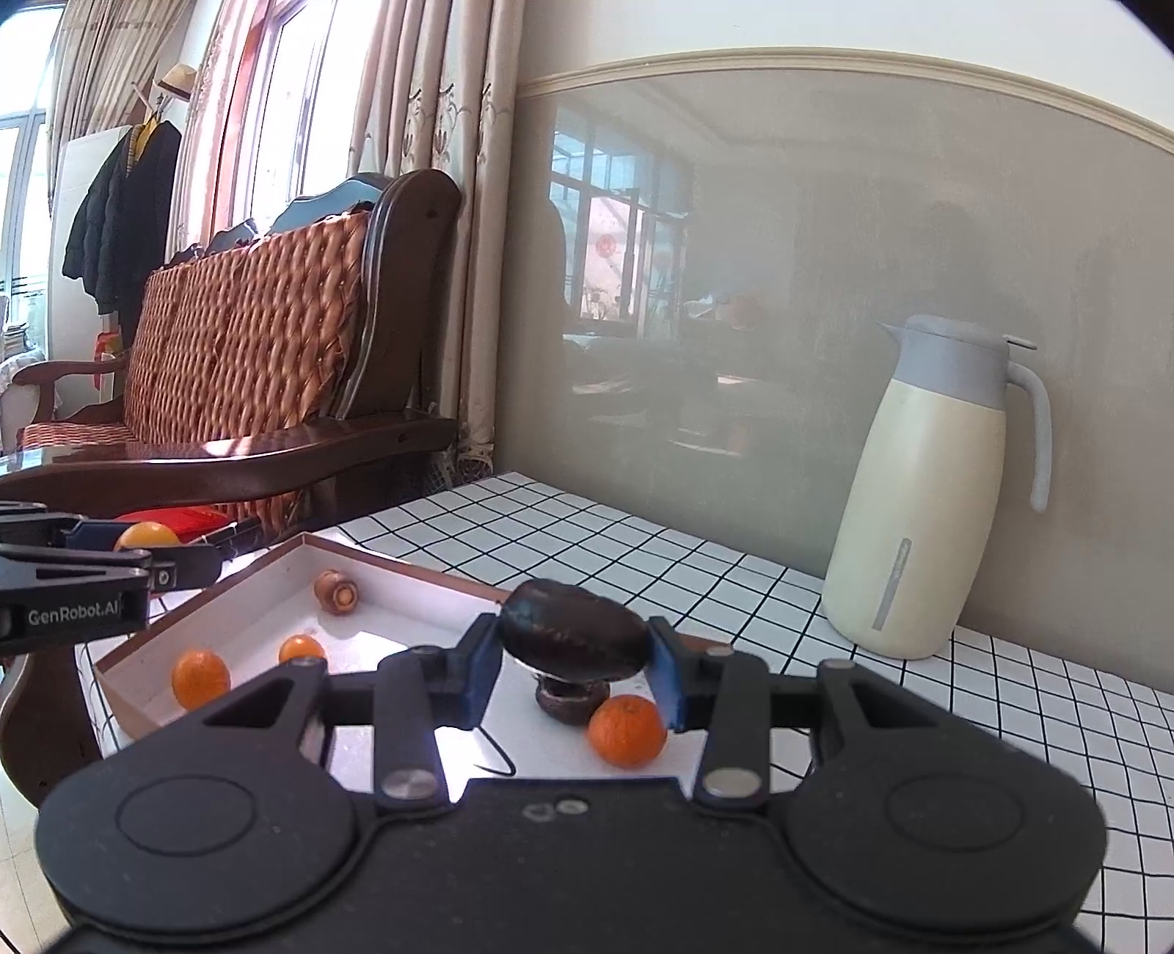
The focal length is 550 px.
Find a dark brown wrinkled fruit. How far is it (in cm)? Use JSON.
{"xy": [572, 634], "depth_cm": 12.6}
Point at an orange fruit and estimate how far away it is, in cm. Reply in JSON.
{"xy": [625, 730], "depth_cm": 26.7}
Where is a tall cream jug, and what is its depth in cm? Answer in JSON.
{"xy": [915, 528], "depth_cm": 35.2}
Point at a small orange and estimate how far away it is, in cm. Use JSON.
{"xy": [144, 534], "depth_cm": 17.5}
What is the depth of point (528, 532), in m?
0.559
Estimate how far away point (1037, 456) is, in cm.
30.7
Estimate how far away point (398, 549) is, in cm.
49.2
